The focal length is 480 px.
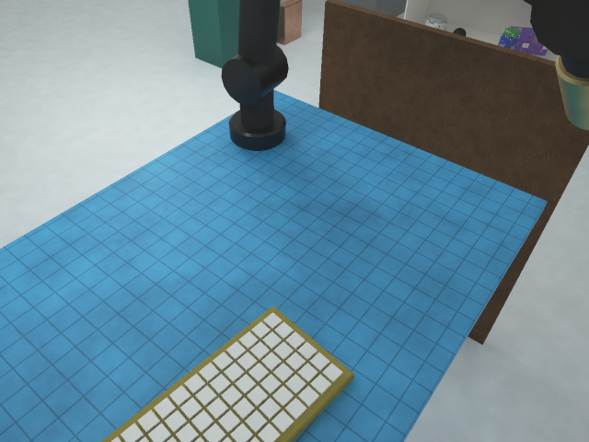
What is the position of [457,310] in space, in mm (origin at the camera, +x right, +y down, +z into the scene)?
(207, 114, 603)

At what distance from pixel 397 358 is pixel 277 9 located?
51.9 centimetres

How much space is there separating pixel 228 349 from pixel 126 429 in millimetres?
129

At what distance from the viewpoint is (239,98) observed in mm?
791

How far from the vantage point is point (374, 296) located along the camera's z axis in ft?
2.02

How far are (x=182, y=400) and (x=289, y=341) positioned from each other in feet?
0.43

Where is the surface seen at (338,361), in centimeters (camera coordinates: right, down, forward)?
(4.9, 15.7, 53.3)

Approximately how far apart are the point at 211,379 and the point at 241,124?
0.48 m

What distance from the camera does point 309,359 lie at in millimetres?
533

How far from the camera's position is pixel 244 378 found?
511 millimetres

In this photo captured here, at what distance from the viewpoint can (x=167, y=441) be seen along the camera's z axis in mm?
462

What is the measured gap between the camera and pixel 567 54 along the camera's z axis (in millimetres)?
389

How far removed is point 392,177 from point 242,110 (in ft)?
0.93

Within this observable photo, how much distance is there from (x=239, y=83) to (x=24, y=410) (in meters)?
0.54

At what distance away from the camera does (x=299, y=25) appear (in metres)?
2.75

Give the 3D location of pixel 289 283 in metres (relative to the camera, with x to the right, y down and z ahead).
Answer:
(-0.007, 0.082, 0.630)

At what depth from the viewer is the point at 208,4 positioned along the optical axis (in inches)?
90.49

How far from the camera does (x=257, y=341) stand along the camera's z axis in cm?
54.6
